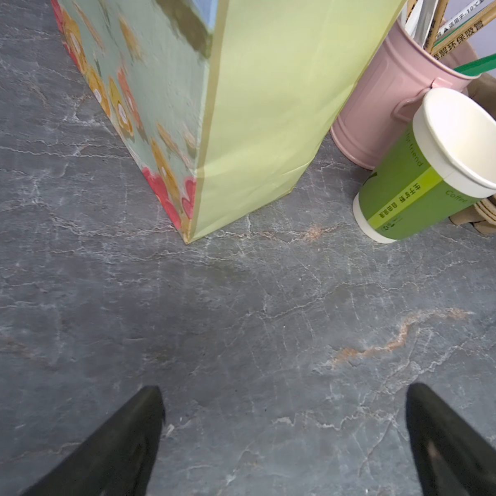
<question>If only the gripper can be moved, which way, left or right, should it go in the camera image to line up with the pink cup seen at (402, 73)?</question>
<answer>right</answer>
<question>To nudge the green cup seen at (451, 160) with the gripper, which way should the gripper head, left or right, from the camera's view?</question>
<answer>right</answer>
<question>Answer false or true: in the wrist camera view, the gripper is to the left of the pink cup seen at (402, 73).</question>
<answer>true</answer>
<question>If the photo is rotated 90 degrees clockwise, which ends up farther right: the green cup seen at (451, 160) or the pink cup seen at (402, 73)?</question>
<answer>the pink cup</answer>
